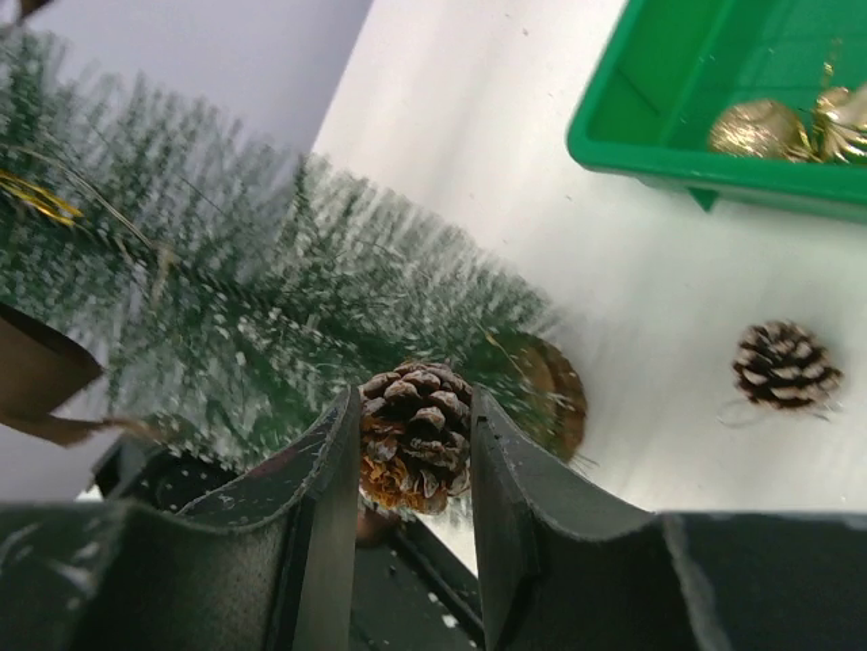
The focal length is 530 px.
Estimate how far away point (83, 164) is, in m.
0.164
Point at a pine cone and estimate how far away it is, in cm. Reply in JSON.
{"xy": [783, 369], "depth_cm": 20.4}
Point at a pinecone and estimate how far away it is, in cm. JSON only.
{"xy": [413, 406], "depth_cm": 13.9}
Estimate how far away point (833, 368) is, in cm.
21.7
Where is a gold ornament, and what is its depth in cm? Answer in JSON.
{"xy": [760, 128], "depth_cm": 23.3}
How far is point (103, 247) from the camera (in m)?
0.174
